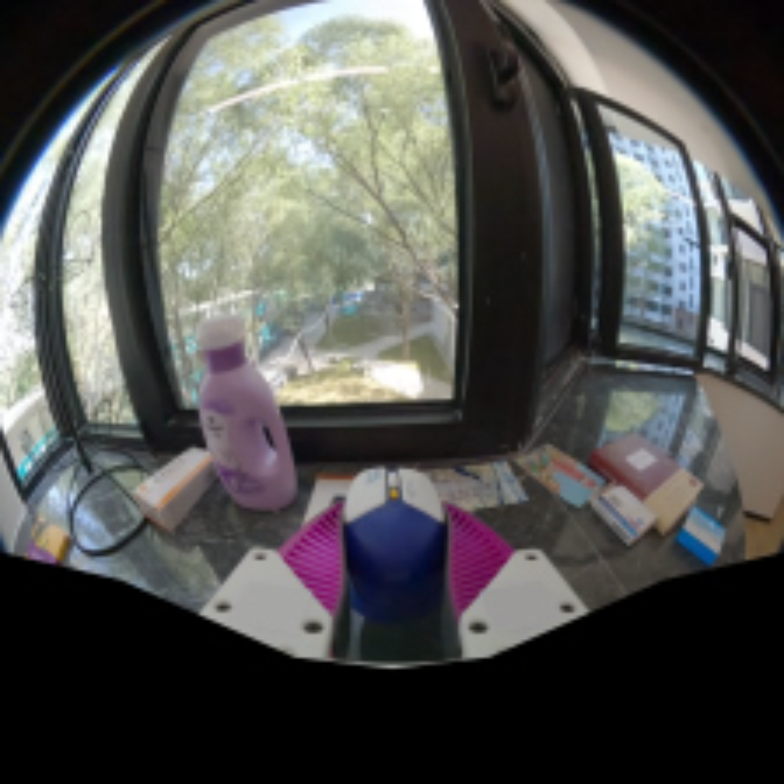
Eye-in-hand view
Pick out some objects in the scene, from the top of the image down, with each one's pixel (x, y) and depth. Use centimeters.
1. purple detergent bottle: [239, 411], 34.3 cm
2. dark red box: [642, 467], 36.4 cm
3. white small box: [169, 495], 33.7 cm
4. white small box: [617, 505], 31.5 cm

